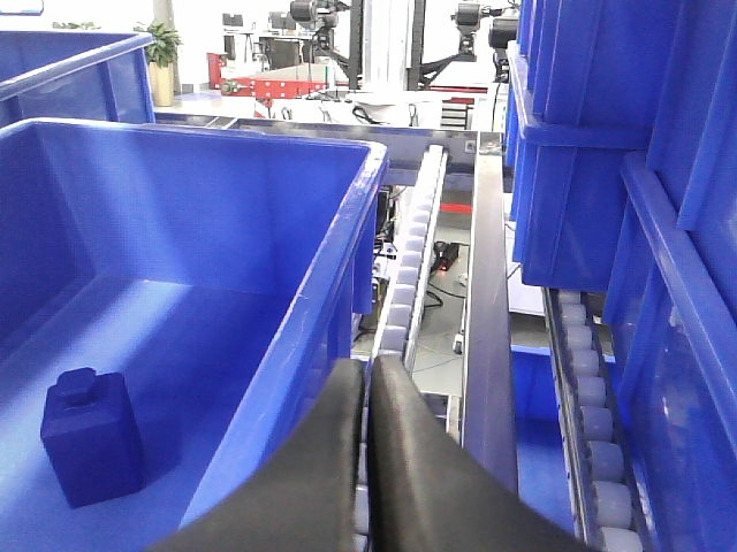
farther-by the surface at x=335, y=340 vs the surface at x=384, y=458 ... 28.9 cm
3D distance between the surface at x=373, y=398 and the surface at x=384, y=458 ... 2.0 cm
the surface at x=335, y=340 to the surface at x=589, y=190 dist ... 29.5 cm
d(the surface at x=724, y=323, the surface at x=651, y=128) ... 25.1 cm
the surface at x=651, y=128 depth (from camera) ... 48.7 cm
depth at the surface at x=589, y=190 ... 52.7 cm
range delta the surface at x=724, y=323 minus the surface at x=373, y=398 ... 18.5 cm
